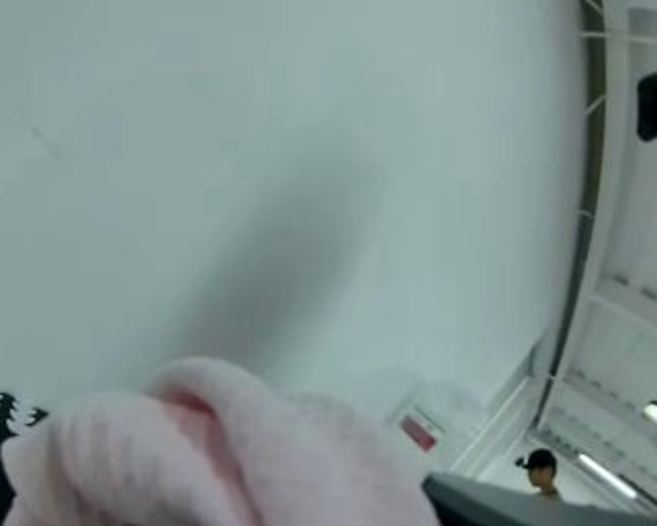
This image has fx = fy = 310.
Operator: Range to the surface at column 615, row 373?
Robot: The camera is 2.46 m from the surface at column 615, row 373.
Operator: Range to the surface at column 633, row 381?
Robot: The camera is 2.26 m from the surface at column 633, row 381.
Operator: Range to the surface at column 76, row 308?
Robot: The camera is 0.46 m from the surface at column 76, row 308.
Operator: Range to the surface at column 512, row 185?
Robot: The camera is 1.08 m from the surface at column 512, row 185.
